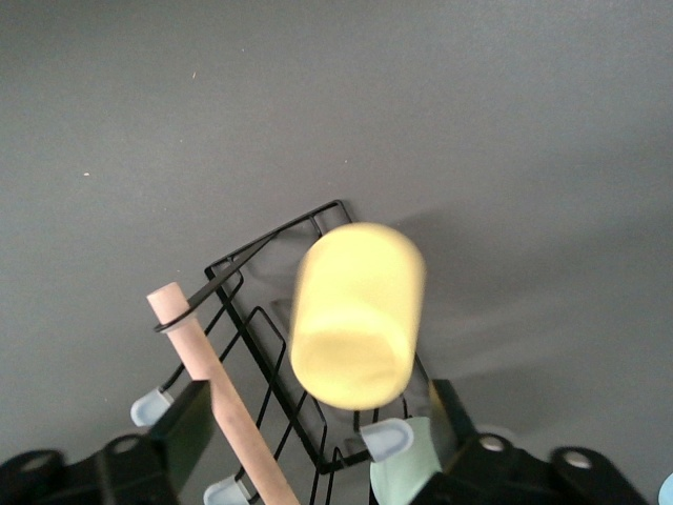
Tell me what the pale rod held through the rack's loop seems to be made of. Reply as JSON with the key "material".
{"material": "wood"}

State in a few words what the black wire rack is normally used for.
Holding or drying kitchen items

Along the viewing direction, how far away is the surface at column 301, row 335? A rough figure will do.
185 millimeters

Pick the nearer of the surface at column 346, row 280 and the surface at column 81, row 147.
the surface at column 346, row 280

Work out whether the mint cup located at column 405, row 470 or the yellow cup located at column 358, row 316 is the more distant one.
the mint cup

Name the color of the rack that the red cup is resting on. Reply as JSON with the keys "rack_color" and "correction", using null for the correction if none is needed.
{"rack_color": "black", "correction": "The cup on the rack is yellow, not red."}

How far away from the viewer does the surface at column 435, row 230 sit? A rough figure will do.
333 millimeters

